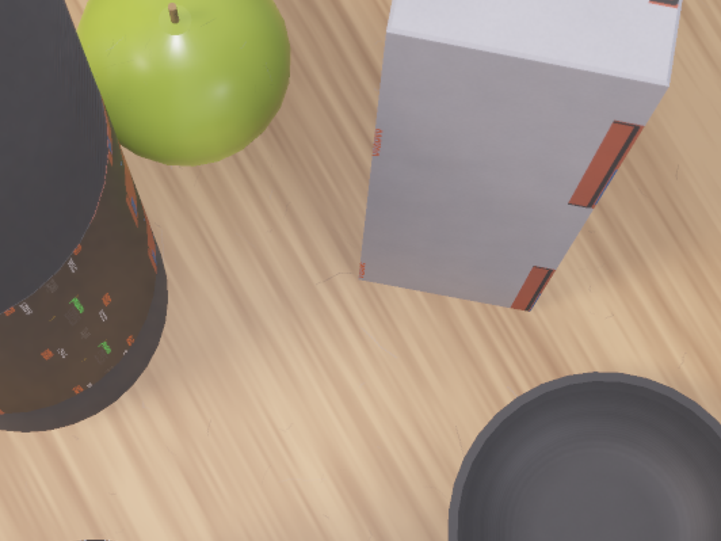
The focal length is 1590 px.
**Let me know the depth of the point at 361,452.**
Around 51.5cm.

**How far into the scene is the bowl located at 606,533, counting from the camera?**
The bowl located at 606,533 sits about 50.7cm away.

**Determine whether the point at 65,369 or the point at 347,425 is closer to the camera.**
The point at 65,369, I think.

**Under 69cm from the camera, the point at 544,22? Yes or no?**
yes

**Work out how far the bowl located at 606,533 is from the point at 361,452.**
Close to 8.3cm.

